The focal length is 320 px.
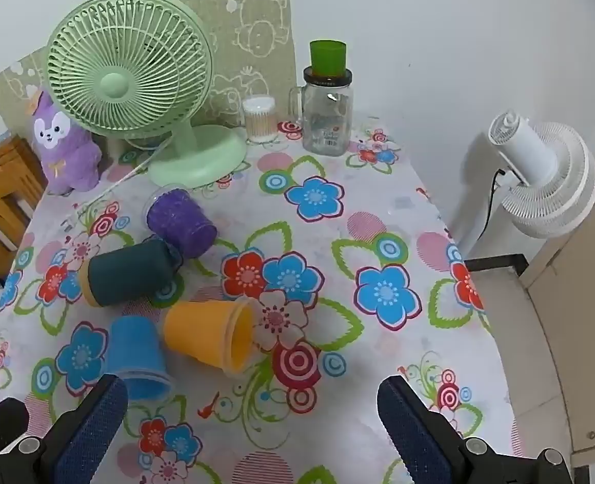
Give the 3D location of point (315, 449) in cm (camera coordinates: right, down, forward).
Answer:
(2.3, 18.8, 24.7)

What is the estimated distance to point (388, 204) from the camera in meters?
0.444

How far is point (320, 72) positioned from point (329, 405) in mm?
427

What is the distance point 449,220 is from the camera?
3.024ft

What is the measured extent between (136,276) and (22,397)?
0.240m

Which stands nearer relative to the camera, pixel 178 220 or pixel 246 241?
pixel 178 220

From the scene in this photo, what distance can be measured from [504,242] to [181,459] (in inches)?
52.47

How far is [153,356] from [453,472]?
10.65 inches

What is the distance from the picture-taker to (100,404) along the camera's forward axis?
7.6cm

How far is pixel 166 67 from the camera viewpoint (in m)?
0.288

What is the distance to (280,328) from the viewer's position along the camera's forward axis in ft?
1.063

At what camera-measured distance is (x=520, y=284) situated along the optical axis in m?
1.199

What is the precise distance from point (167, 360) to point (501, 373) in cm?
38.1

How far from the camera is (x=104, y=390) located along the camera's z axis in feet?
0.269

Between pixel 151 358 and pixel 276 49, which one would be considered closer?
pixel 151 358

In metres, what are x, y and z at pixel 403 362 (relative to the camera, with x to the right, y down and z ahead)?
(0.115, 0.120, 0.300)

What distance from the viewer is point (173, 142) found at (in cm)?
48.0

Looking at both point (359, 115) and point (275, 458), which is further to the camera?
point (359, 115)

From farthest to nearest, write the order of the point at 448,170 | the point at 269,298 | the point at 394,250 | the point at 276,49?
the point at 448,170 > the point at 276,49 > the point at 394,250 > the point at 269,298

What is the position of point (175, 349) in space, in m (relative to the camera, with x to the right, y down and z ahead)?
(-0.119, 0.104, 0.281)

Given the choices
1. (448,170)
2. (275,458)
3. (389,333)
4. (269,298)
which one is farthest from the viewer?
(448,170)

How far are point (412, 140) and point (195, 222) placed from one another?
1.810 ft

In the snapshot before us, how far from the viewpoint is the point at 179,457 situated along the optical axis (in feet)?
0.773
